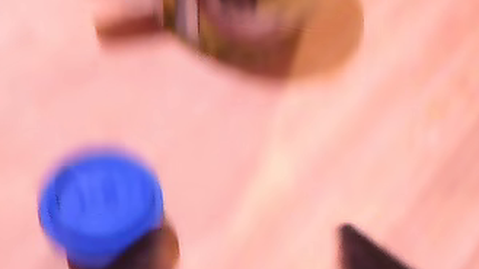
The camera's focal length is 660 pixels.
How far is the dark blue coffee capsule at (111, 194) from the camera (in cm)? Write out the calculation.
Actual span ≈ 3.4 cm
Endpoints: (51, 238), (148, 168)
Span in the image = √((148 - 51)² + (238 - 168)²) = 120 px
Distance = focal length · actual span / span in the image = 660 · 3.4 / 120 = 18.7 cm
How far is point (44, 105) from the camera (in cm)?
24.7
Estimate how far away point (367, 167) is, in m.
0.26
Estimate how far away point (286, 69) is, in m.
0.27
